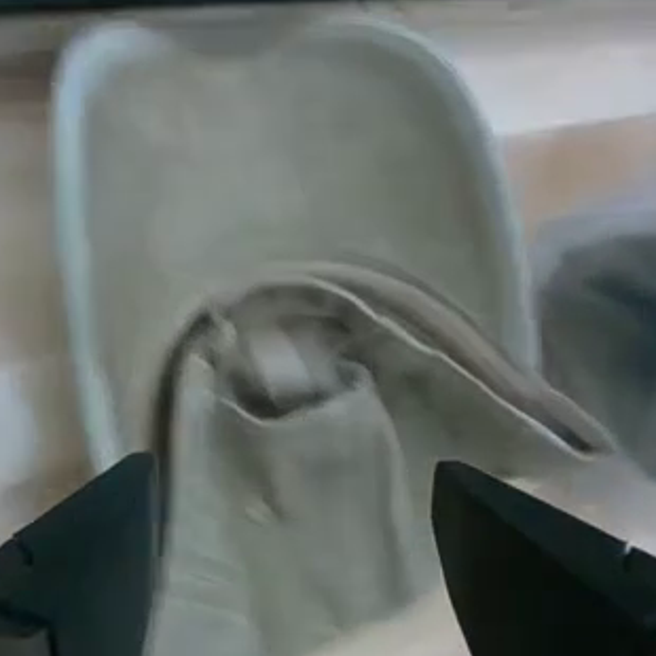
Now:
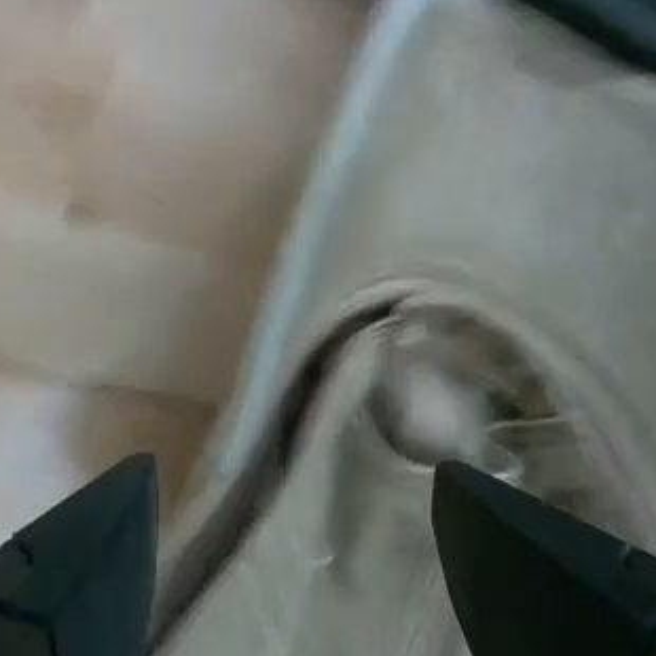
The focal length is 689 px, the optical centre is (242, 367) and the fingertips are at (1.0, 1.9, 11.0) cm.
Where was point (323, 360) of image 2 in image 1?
[172, 381]
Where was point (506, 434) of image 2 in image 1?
[346, 349]
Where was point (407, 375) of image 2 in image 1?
[248, 350]
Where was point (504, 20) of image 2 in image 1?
[181, 32]
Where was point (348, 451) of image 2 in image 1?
[229, 434]
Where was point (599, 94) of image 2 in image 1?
[289, 44]
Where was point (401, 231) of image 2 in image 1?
[180, 254]
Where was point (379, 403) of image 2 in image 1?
[240, 383]
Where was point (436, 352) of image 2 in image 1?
[263, 317]
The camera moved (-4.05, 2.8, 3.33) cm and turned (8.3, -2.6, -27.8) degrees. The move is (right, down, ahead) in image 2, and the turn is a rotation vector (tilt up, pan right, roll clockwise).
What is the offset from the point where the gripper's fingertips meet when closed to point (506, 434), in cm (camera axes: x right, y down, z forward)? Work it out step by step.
Same point in image 1: (346, 349)
Lens distortion: small
Without the rotation = (346, 349) rotated by (-8.3, 2.6, 27.8) degrees = (351, 505)
Shift in x = 351 - 506 = -155 px
Pixels from centre = 351 - 242 = 109 px
Depth = (focal length * move right - pixels from centre * move ahead) / shift = (689 * (-4.05) - 109 * 3.33) / (-155) = (-2790.45 - 362.97) / (-155) = -3153.42 / (-155) = 20.3 cm
Right of the camera = (x - centre x) * depth / focal length = (506 - 242) * 20.3 / 689 = 7.8 cm
Down from the camera = (y - centre y) * depth / focal length = (434 - 367) * 20.3 / 689 = 2.0 cm
Offset = (right, down, depth) - fingertips = (7.8, 2.0, 20.3) - (1.0, 1.9, 11.0) = (6.8, 0.1, 9.3) cm
Is that point where the fingertips would close? no
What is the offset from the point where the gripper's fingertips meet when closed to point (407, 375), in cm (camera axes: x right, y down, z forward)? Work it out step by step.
Same point in image 1: (248, 350)
Lens distortion: small
Without the rotation = (248, 350) rotated by (-8.3, 2.6, 27.8) degrees = (262, 459)
Shift in x = 262 - 407 = -145 px
Pixels from centre = 262 - 242 = 20 px
Depth = (focal length * move right - pixels from centre * move ahead) / shift = (689 * (-4.05) - 20 * 3.33) / (-145) = (-2790.45 - 66.6) / (-145) = -2857.05 / (-145) = 19.7 cm
Right of the camera = (x - centre x) * depth / focal length = (407 - 242) * 19.7 / 689 = 4.7 cm
Down from the camera = (y - centre y) * depth / focal length = (375 - 367) * 19.7 / 689 = 0.2 cm
Offset = (right, down, depth) - fingertips = (4.7, 0.2, 19.7) - (1.0, 1.9, 11.0) = (3.7, -1.7, 8.7) cm
Is that point where the fingertips would close? no
